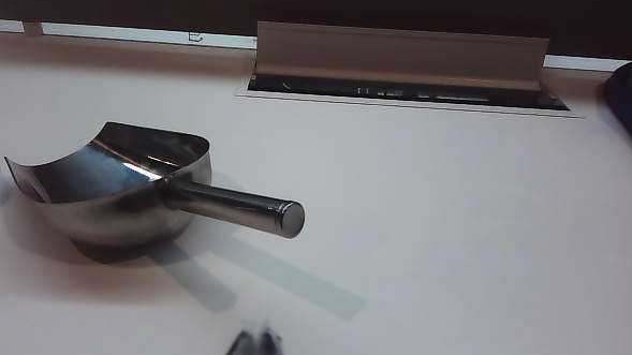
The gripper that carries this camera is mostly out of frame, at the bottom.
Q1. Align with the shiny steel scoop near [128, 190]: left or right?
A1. Left, that's it.

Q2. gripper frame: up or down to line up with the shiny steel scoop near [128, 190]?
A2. The gripper should go down.

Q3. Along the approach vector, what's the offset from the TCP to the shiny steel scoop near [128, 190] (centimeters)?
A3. Still 17.1 centimeters.

